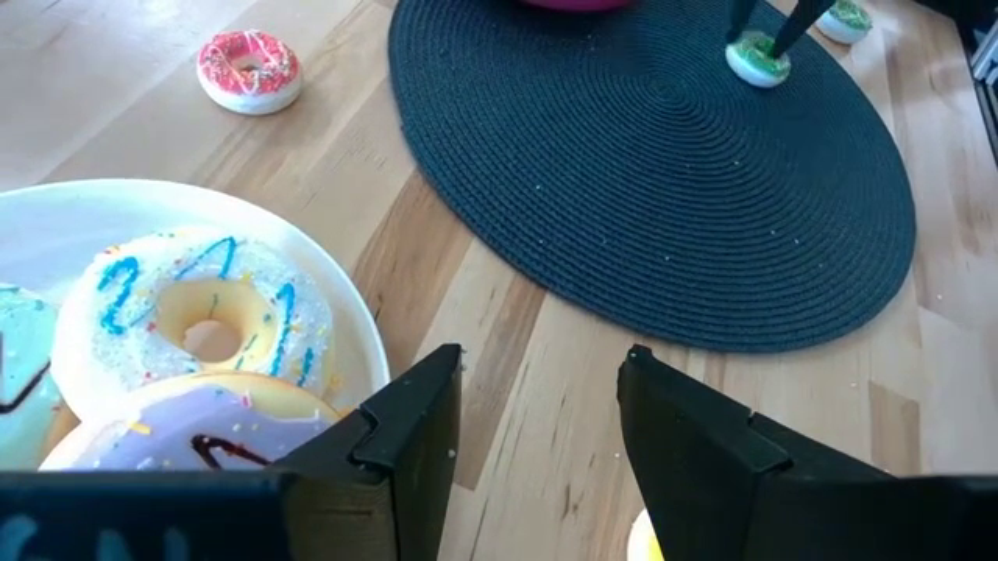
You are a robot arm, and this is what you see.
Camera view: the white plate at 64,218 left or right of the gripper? left
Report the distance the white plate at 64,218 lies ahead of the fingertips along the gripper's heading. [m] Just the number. 0.098
